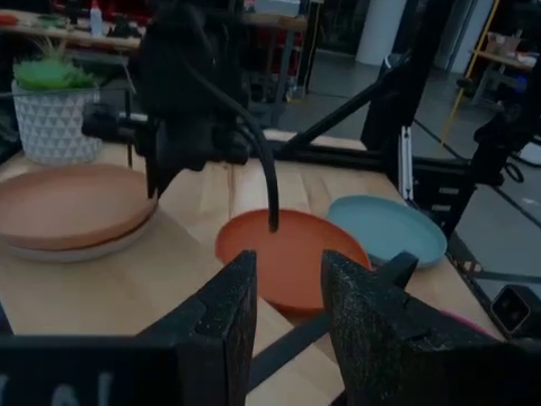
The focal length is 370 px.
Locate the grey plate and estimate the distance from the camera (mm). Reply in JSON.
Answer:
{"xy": [79, 255], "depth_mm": 366}

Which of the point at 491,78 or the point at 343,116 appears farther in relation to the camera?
the point at 491,78

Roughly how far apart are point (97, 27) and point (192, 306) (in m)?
3.096

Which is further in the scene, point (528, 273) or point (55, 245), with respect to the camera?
point (528, 273)

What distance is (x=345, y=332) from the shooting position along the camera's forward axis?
85mm

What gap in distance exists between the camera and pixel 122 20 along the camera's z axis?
2822 millimetres

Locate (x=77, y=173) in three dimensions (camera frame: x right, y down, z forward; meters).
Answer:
(-0.273, -0.042, 0.507)

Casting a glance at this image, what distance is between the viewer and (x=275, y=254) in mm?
494

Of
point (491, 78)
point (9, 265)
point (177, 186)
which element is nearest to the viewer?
point (9, 265)

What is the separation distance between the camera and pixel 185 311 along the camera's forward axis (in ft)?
0.221

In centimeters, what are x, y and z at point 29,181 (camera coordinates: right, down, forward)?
(-31.1, -2.8, 46.1)

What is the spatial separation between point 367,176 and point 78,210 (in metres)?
0.563

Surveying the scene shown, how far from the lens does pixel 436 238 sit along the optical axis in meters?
0.577

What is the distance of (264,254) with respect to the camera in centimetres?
48.9

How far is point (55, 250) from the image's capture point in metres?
0.361

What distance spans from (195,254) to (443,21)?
59.6cm

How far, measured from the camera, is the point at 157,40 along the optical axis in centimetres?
27.9

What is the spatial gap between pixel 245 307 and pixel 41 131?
0.646m
